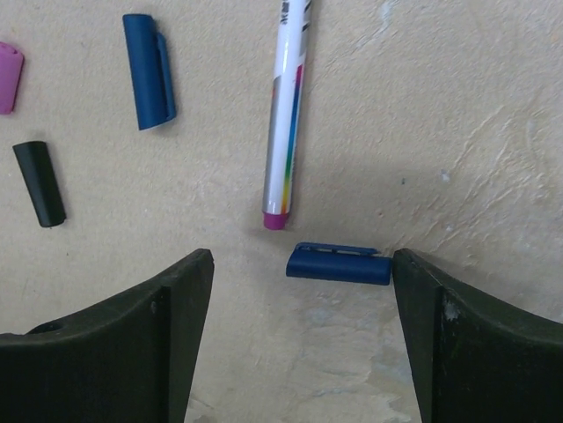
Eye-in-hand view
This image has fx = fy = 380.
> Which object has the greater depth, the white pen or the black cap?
black cap
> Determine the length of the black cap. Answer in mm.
41
